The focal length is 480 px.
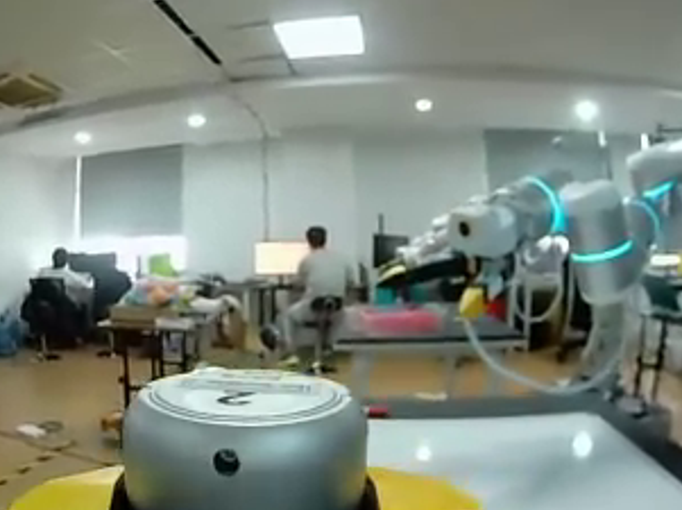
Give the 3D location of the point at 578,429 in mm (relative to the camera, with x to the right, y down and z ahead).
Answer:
(399, 274, 679)

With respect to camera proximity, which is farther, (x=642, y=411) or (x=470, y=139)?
(x=470, y=139)

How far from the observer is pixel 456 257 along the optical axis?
2.216 feet

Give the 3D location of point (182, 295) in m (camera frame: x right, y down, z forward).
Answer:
(-0.813, 0.212, 2.372)

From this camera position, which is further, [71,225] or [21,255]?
[71,225]

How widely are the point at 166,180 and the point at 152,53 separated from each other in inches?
77.85

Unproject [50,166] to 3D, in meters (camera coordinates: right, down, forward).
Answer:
(-3.562, -1.144, 5.118)

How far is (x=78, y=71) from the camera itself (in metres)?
3.319

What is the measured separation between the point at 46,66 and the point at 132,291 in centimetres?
227.7

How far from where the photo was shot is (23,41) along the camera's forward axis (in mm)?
2584

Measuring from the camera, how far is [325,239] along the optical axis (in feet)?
15.795

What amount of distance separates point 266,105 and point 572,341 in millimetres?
3766

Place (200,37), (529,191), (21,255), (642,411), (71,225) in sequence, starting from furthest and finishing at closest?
(71,225) > (21,255) > (200,37) > (642,411) > (529,191)

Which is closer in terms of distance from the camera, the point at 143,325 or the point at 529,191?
the point at 529,191

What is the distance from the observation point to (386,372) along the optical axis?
154.08 inches

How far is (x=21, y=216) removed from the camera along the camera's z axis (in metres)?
4.672

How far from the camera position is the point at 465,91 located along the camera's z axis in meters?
4.199

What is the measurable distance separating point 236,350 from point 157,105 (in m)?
2.367

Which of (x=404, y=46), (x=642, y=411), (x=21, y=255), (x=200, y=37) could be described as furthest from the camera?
(x=21, y=255)

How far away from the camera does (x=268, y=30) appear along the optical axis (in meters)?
3.140

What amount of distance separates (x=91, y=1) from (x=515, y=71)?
3.428m

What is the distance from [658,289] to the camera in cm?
227.7

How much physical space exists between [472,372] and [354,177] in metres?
2.394
